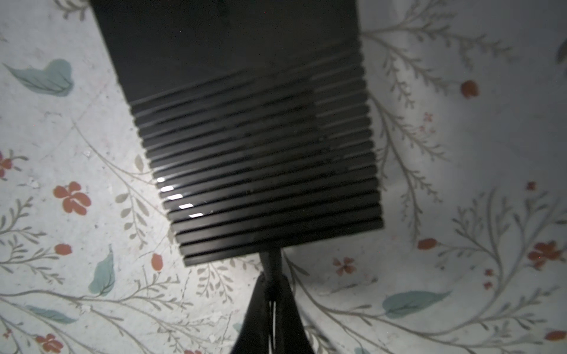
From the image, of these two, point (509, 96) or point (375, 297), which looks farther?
point (375, 297)

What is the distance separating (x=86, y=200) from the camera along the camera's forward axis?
0.09 m

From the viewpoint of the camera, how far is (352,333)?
0.10 m

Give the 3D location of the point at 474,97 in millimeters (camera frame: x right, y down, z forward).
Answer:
(75, -26, 75)

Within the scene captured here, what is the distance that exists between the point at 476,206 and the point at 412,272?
38mm

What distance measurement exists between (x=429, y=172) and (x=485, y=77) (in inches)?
1.43

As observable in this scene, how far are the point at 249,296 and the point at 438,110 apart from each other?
0.376 ft

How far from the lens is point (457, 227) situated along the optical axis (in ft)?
0.29

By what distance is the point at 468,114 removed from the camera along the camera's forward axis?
7.6cm

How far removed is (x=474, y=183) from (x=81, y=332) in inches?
8.42

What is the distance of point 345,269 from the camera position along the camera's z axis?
96mm

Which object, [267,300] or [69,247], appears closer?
[267,300]

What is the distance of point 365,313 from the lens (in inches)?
3.99

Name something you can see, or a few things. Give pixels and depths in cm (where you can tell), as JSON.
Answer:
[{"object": "counter", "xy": [460, 153], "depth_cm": 8.0}, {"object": "plug", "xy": [270, 263], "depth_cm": 8.4}, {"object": "ribbed switch", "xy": [251, 159]}]

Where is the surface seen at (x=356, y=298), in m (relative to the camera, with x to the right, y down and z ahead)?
(0.042, 0.059, 0.099)

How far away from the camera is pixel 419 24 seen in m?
0.07

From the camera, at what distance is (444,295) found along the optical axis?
0.10 m
